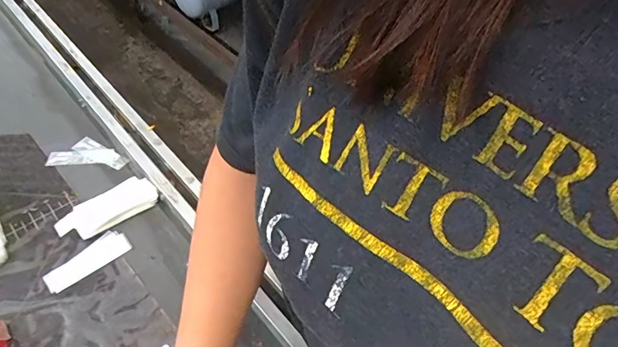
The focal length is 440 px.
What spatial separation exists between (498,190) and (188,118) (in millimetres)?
1885

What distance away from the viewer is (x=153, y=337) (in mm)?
499

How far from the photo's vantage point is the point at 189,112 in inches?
78.00

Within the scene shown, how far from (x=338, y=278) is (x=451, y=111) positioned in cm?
9.9

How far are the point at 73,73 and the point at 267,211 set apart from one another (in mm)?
684

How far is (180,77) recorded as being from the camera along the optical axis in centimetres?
215.6

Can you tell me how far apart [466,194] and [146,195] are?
20.36 inches

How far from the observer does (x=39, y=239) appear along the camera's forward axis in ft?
1.871

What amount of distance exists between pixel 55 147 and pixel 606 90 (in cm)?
72.9

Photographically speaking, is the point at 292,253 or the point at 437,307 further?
the point at 292,253

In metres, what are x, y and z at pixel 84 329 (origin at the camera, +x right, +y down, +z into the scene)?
(-0.258, 0.180, 0.501)

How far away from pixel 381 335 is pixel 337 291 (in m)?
0.030

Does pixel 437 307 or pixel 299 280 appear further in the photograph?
pixel 299 280

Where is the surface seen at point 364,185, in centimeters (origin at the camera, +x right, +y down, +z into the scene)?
(2.6, 0.6, 20.7)

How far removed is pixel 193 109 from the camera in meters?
2.001

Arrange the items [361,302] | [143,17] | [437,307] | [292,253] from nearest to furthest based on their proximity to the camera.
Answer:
[437,307], [361,302], [292,253], [143,17]

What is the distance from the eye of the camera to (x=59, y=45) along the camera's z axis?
2.796ft

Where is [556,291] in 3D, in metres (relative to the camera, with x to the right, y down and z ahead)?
(0.094, 0.045, 0.165)

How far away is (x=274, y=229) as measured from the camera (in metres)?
0.249

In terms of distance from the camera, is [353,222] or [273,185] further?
[273,185]

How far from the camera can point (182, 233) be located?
0.587 metres

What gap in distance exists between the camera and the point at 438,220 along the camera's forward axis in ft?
0.637

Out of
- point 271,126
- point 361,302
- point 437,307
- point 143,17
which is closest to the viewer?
point 437,307
